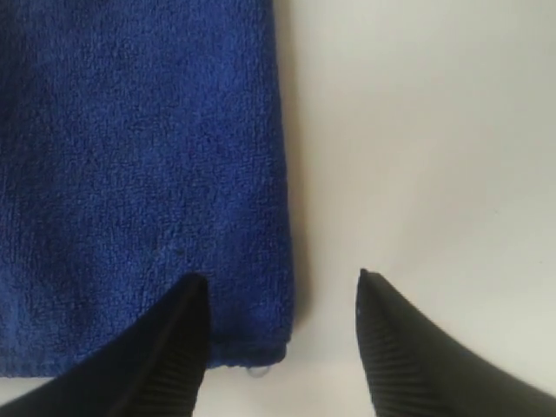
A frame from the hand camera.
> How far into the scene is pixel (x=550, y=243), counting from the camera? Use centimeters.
14.0cm
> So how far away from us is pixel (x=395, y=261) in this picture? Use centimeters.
14.2cm
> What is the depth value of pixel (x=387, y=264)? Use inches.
5.6in
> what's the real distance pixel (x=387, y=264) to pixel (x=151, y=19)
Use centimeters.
11.4cm
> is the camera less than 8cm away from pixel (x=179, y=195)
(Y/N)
N
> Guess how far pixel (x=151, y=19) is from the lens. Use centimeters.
14.4cm
